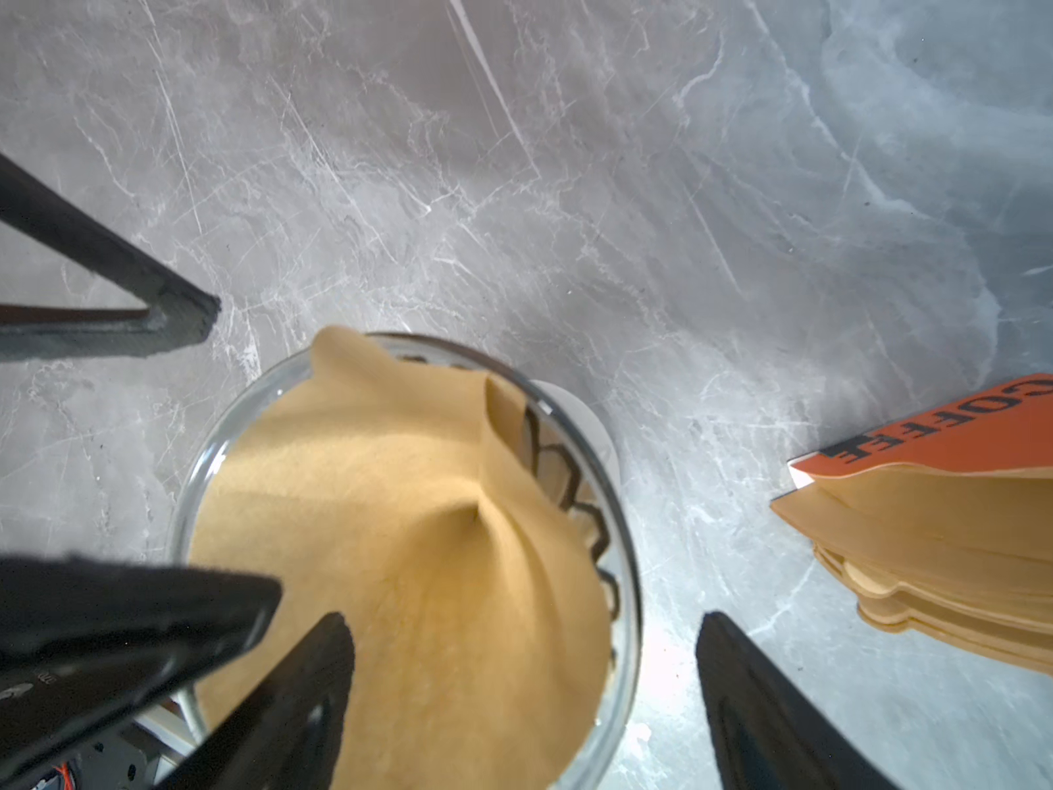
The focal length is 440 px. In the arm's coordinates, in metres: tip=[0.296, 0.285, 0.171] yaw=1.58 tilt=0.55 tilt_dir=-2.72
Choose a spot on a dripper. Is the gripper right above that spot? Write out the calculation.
Dripper: at (225, 435)
Going straight down, the gripper lands at: (592, 488)
Error right in the image ≈ -0.068 m
Error up in the image ≈ 0.039 m
Image right, in the arm's axes = (cos(yaw), sin(yaw)) = (cos(1.58), sin(1.58)) = (-0.009, 1.000)
Image up, in the arm's axes = (-sin(yaw), cos(yaw)) = (-1.000, -0.009)
Move = error right × image right + error up × image up = -0.068 × (-0.009, 1.000) + 0.039 × (-1.000, -0.009) = (-0.038, -0.068) m
Goal = tip + move = (0.296, 0.285) + (-0.038, -0.068) = (0.258, 0.217) m
Length of the move = √((-0.038)² + (-0.068)²) = 0.078 m
Lined up (within 0.02 m)? 0.078 ≥ 0.02, so no
